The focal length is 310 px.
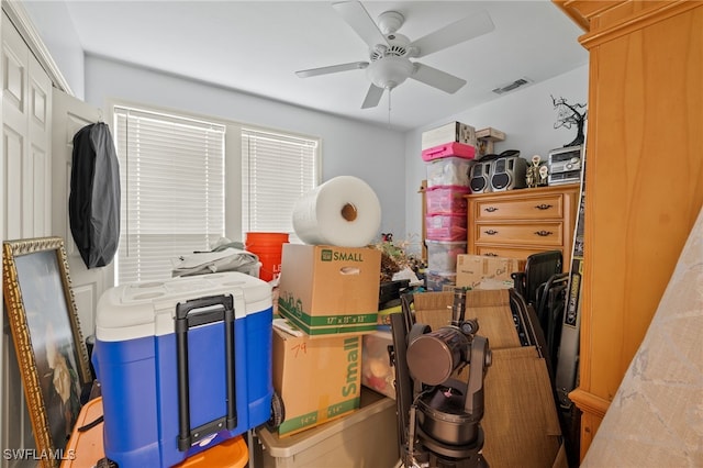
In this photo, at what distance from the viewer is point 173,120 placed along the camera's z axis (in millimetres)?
3047

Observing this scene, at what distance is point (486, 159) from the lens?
3340 millimetres

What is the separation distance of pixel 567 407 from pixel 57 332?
201 centimetres

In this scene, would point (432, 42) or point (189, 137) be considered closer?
point (432, 42)

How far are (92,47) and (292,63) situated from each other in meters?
1.60

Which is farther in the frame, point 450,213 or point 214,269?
point 450,213

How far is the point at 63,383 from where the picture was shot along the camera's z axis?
115cm

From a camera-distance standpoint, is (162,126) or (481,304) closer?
(481,304)

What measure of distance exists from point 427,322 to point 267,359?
579 millimetres

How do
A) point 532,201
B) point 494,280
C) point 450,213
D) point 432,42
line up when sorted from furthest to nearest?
point 450,213
point 532,201
point 494,280
point 432,42

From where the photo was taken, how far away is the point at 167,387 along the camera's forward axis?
730mm

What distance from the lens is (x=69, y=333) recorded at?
52.1 inches

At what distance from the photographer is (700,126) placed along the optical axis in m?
0.67

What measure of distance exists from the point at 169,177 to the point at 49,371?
2386 millimetres

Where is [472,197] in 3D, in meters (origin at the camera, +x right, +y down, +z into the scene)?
(1.31, -0.40, 3.33)

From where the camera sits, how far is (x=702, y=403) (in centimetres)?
54

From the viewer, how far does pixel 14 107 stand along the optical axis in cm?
111

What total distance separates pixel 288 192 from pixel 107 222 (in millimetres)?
2038

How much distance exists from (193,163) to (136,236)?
2.96ft

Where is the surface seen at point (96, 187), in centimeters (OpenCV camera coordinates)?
(-153, -28, 185)

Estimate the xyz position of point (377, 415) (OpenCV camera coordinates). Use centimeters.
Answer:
(10, 74, 125)

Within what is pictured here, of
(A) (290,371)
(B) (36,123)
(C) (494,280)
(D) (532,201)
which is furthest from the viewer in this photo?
(D) (532,201)

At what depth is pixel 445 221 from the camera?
3.44 meters
